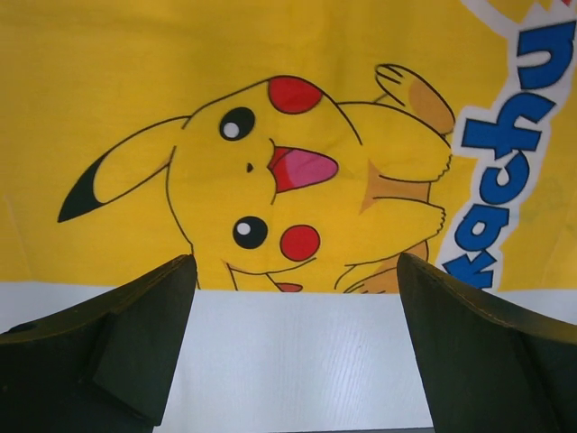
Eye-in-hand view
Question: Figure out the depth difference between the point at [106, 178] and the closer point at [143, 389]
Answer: Approx. 16.2 cm.

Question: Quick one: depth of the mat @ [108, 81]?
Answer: Approx. 23.6 cm.

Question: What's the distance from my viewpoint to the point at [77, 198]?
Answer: Approx. 26.7 cm.

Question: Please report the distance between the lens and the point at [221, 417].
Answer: Approx. 38.0 cm.

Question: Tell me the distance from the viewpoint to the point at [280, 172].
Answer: Approx. 27.1 cm.

